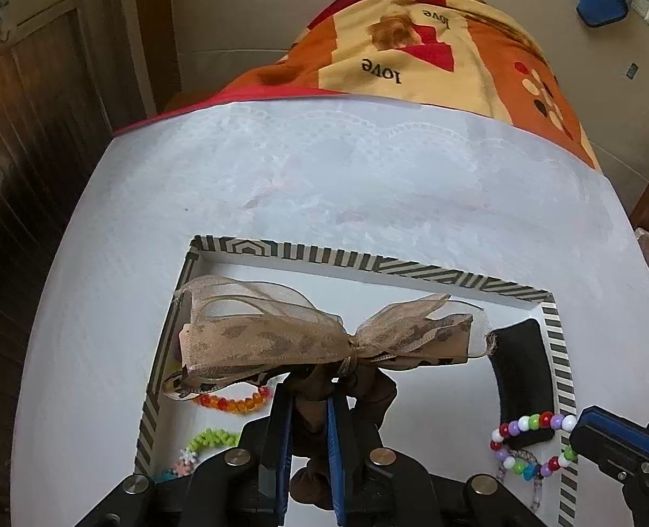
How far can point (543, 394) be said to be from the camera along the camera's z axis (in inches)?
8.27

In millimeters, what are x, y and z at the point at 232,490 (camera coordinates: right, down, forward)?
(-21, 52, 62)

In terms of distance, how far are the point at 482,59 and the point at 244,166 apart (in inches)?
16.76

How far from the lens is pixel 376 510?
0.189 ft

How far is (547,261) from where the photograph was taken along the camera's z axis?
336 mm

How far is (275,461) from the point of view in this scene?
7.1cm

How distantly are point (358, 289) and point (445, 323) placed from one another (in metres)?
0.156

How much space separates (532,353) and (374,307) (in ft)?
0.470

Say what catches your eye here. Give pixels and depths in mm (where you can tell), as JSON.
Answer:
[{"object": "orange patterned blanket", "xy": [430, 50], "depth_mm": 373}, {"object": "multicoloured bead bracelet", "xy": [532, 423]}, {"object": "orange bead bracelet", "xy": [233, 404]}, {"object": "tan mesh bow", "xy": [311, 334]}]

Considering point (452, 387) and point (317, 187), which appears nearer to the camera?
point (452, 387)

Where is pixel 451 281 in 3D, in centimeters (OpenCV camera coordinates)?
(10.9, 1.3, 26.9)

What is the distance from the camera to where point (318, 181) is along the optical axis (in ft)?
1.044

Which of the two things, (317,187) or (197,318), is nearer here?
(197,318)

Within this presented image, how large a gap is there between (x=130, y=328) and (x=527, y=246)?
41.7cm

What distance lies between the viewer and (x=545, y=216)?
353 mm

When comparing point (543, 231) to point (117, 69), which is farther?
point (117, 69)

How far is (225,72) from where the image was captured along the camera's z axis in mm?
606

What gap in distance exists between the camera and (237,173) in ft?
1.028
